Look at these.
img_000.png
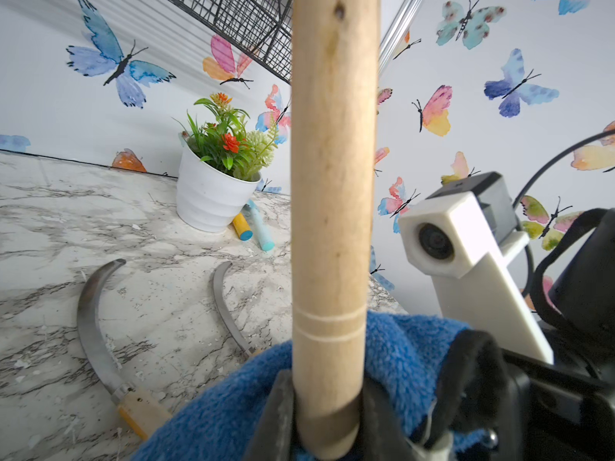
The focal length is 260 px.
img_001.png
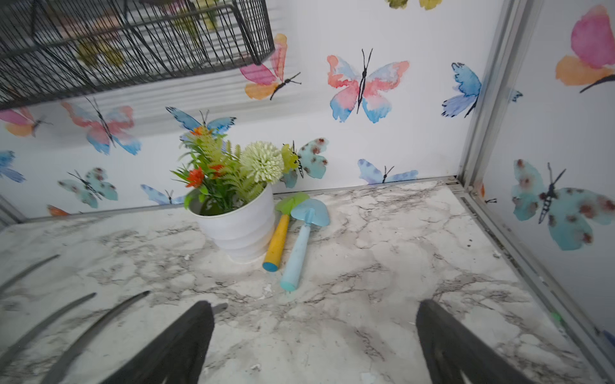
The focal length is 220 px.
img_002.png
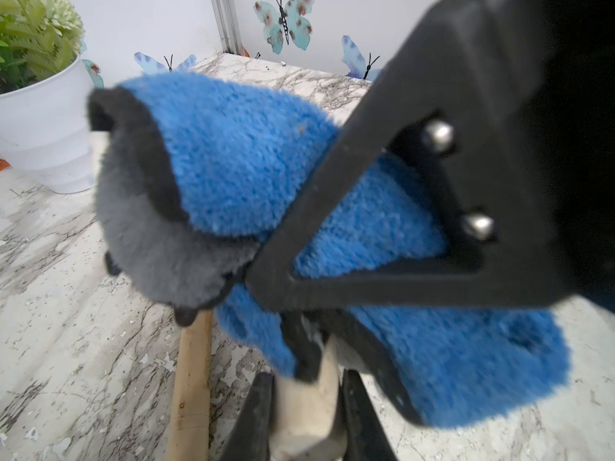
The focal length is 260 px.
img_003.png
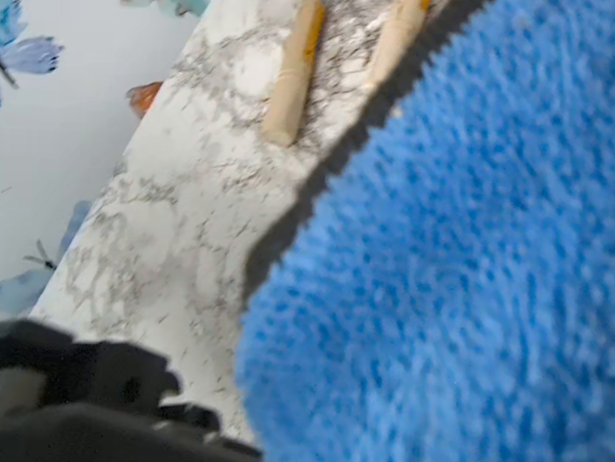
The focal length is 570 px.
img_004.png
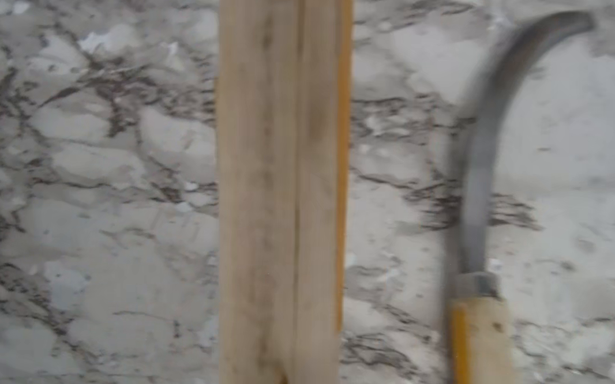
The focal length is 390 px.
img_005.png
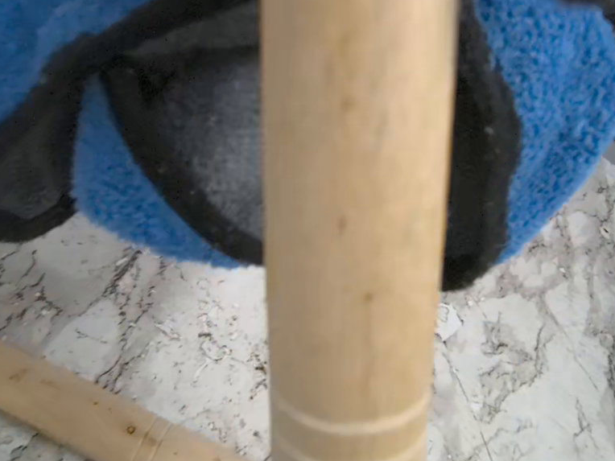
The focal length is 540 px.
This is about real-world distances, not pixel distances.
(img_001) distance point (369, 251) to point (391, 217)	9 centimetres.
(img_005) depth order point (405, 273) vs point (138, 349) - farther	Point (138, 349).
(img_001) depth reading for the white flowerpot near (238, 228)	30 centimetres.
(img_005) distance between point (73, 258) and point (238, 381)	10 centimetres.
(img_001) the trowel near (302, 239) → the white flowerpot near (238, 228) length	10 centimetres.
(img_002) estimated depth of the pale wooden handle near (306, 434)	7 centimetres.
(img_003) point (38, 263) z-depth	75 centimetres.
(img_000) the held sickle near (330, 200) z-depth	5 centimetres.
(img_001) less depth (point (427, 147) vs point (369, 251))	Point (369, 251).
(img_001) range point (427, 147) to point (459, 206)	13 centimetres.
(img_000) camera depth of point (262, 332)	36 centimetres.
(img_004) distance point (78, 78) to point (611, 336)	26 centimetres.
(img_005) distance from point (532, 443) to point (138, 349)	21 centimetres.
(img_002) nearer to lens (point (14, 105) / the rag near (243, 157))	The rag near (243, 157).
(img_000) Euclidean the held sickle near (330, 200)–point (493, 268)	8 centimetres.
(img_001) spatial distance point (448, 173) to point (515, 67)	20 centimetres.
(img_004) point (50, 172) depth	14 centimetres.
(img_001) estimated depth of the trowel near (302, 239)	35 centimetres.
